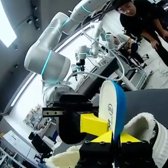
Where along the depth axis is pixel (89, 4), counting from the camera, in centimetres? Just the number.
45.6
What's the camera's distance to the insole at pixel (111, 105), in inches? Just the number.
4.2
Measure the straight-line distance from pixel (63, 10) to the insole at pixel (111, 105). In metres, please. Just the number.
4.630
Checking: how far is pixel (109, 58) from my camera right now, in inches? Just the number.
73.2
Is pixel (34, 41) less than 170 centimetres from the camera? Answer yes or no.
No.
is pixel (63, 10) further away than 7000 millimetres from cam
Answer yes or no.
No.
